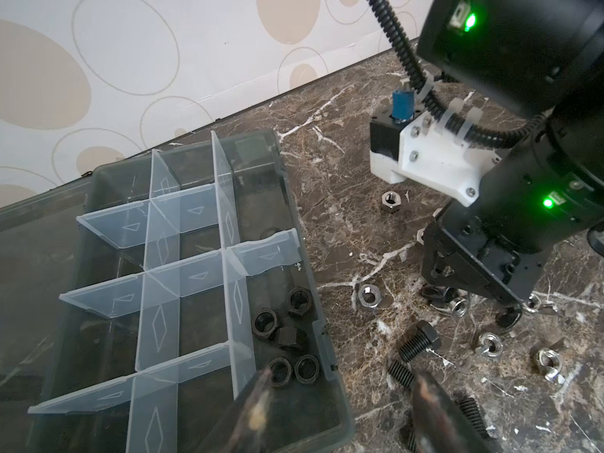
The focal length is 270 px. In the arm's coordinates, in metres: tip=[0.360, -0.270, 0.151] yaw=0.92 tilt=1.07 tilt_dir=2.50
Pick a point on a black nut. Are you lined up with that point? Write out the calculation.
Black nut: at (264, 321)
Spot straight below the gripper: (345, 405)
Error right in the picture ~ -0.071 m
Error up in the picture ~ 0.062 m
Picture right, in the arm's axes = (cos(yaw), sin(yaw)) = (cos(0.92), sin(0.92)) = (0.606, 0.796)
Picture up, in the arm's axes = (-sin(yaw), cos(yaw)) = (-0.796, 0.606)
Move = error right * picture right + error up * picture up = -0.071 * (0.606, 0.796) + 0.062 * (-0.796, 0.606) = (-0.092, -0.019) m
Goal = tip + move = (0.360, -0.270) + (-0.092, -0.019) = (0.268, -0.289) m
Distance to move = sqrt((-0.092)**2 + (-0.019)**2) = 0.094 m
Lined up (within 0.02 m)? 0.094 >= 0.02, so no
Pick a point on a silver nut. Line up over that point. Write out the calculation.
Silver nut: at (390, 198)
Spot straight below the gripper: (345, 405)
Error right in the picture ~ 0.056 m
Error up in the picture ~ 0.199 m
Picture right, in the arm's axes = (cos(yaw), sin(yaw)) = (cos(0.92), sin(0.92)) = (0.606, 0.796)
Picture up, in the arm's axes = (-sin(yaw), cos(yaw)) = (-0.796, 0.606)
Move = error right * picture right + error up * picture up = 0.056 * (0.606, 0.796) + 0.199 * (-0.796, 0.606) = (-0.124, 0.165) m
Goal = tip + move = (0.360, -0.270) + (-0.124, 0.165) = (0.236, -0.105) m
Distance to move = sqrt((-0.124)**2 + 0.165**2) = 0.206 m
Already lined up (within 0.02 m)? 0.206 >= 0.02, so no
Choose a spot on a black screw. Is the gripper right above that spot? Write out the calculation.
Black screw: at (424, 339)
Spot straight below the gripper: (345, 405)
Error right in the picture ~ 0.067 m
Error up in the picture ~ 0.046 m
Picture right, in the arm's axes = (cos(yaw), sin(yaw)) = (cos(0.92), sin(0.92)) = (0.606, 0.796)
Picture up, in the arm's axes = (-sin(yaw), cos(yaw)) = (-0.796, 0.606)
Move = error right * picture right + error up * picture up = 0.067 * (0.606, 0.796) + 0.046 * (-0.796, 0.606) = (0.004, 0.081) m
Goal = tip + move = (0.360, -0.270) + (0.004, 0.081) = (0.364, -0.189) m
Distance to move = sqrt(0.004**2 + 0.081**2) = 0.081 m
Lined up (within 0.02 m)? 0.081 >= 0.02, so no
